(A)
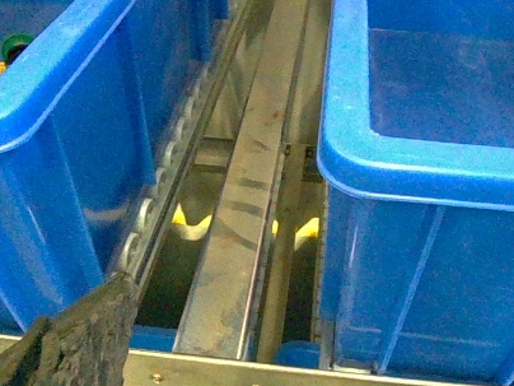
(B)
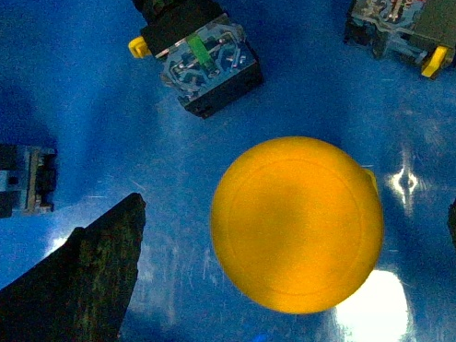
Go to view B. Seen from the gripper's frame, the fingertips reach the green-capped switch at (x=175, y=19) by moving 4.1cm left, 3.3cm up and 6.6cm forward.
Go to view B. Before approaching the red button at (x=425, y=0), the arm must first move 5.2cm right and 4.2cm up.
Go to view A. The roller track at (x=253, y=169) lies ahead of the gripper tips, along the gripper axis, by 27.2cm.
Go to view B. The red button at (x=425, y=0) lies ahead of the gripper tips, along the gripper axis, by 6.1cm.
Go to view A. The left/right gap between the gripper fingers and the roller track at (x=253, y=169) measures 4.2cm left.
